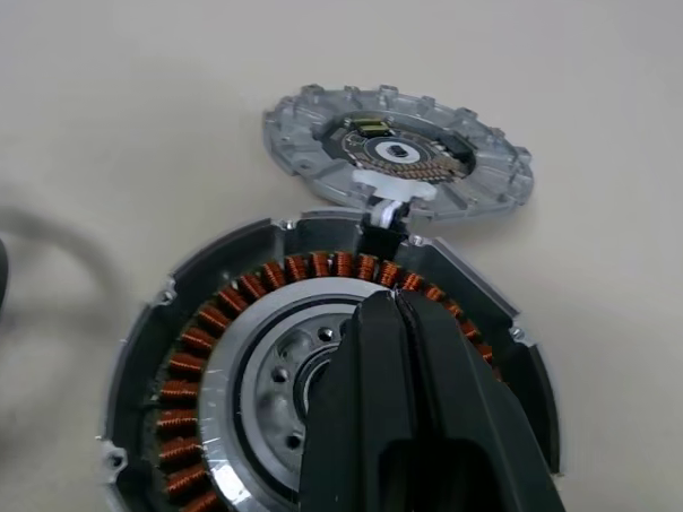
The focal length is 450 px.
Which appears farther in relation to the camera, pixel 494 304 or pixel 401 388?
pixel 494 304

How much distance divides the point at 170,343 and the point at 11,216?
7.3 cm

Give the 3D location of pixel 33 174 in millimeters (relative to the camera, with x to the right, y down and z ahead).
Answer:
(-98, -26, 141)

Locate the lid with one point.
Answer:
(398,158)

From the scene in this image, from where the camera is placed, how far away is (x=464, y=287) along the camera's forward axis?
0.114m

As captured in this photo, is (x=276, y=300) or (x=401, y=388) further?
(x=276, y=300)

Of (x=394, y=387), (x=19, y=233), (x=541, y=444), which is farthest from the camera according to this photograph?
(x=19, y=233)

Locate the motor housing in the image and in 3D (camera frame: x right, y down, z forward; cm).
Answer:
(213,312), at (-3.0, 1.3, 10.3)

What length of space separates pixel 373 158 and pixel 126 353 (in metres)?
0.094

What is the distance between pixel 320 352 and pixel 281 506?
3.1 cm

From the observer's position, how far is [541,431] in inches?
3.77

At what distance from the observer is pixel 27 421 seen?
104 millimetres

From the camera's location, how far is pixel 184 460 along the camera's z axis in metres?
0.087

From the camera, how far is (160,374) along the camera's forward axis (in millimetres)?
99

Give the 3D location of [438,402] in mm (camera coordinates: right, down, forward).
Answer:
(13, 20, 60)

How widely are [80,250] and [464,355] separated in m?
0.114

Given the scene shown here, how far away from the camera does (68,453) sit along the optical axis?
101mm

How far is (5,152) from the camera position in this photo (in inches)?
5.69

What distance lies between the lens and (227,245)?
107 millimetres
